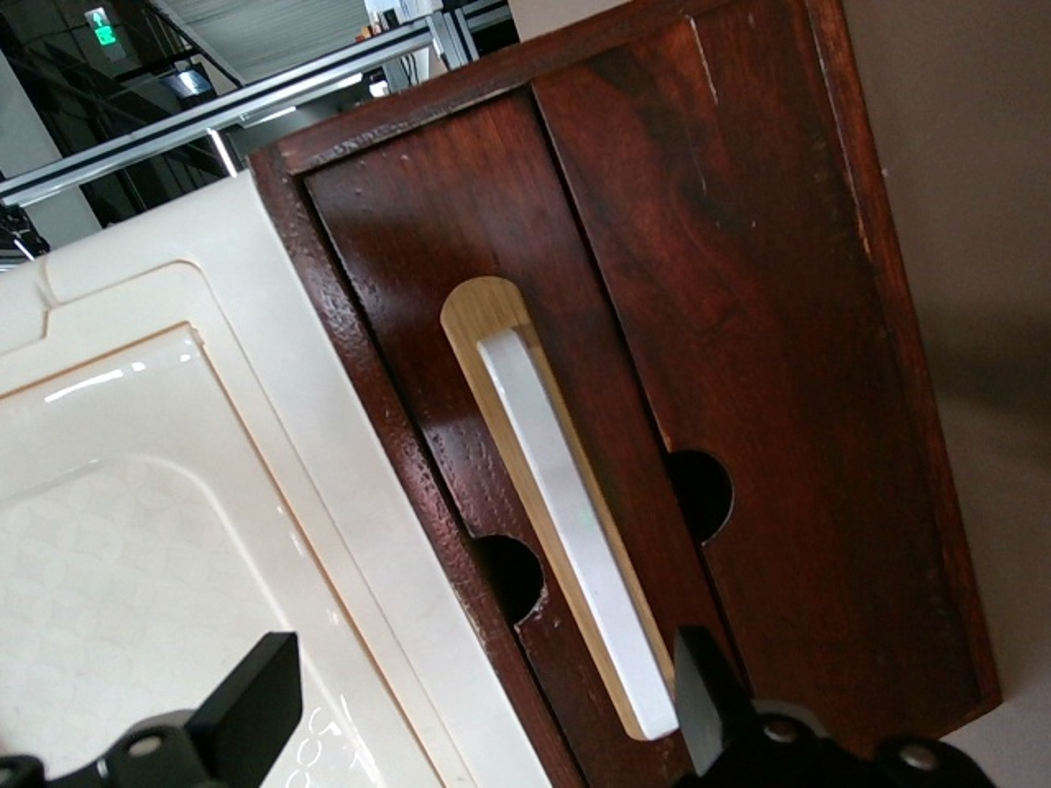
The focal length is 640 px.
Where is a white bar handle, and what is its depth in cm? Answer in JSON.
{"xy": [575, 511], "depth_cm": 21.0}
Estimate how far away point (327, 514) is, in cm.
23.3
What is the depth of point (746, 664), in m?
0.271
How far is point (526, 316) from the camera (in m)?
0.222
